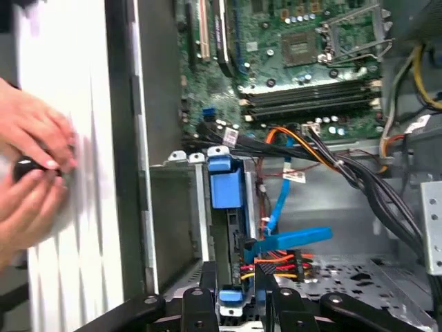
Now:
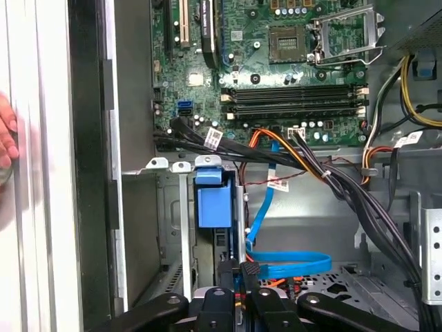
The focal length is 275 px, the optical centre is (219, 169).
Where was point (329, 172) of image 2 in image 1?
[341, 161]
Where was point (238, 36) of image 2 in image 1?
[253, 46]
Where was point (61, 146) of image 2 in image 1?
[108, 156]
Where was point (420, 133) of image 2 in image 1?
[428, 116]
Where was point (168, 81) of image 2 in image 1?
[194, 93]
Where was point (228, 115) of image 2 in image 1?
[247, 117]
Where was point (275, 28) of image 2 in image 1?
[287, 35]
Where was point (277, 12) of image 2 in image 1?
[288, 21]
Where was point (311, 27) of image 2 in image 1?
[320, 30]
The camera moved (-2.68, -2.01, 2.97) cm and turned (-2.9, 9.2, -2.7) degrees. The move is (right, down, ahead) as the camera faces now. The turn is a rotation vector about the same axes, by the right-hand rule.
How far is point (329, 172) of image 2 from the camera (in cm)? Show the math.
In image 1: (341, 161)
Lens distortion: small
With the camera's turn undone = (341, 161) rotated by (2.9, -9.2, 2.7) degrees = (292, 152)
Shift in x = 292 - 329 = -37 px
Pixels from centre = 292 - 219 = 73 px
Depth = (focal length * move right - pixels from centre * move ahead) / shift = (275 * (-2.68) - 73 * 2.97) / (-37) = (-737 - 216.81) / (-37) = -953.81 / (-37) = 25.8 cm
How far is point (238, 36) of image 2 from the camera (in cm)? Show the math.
In image 1: (253, 46)
Lens distortion: small
With the camera's turn undone = (253, 46) rotated by (2.9, -9.2, 2.7) degrees = (215, 31)
Shift in x = 215 - 238 = -23 px
Pixels from centre = 215 - 219 = -4 px
Depth = (focal length * move right - pixels from centre * move ahead) / shift = (275 * (-2.68) - (-4) * 2.97) / (-23) = (-737 - (-11.88)) / (-23) = -725.12 / (-23) = 31.5 cm
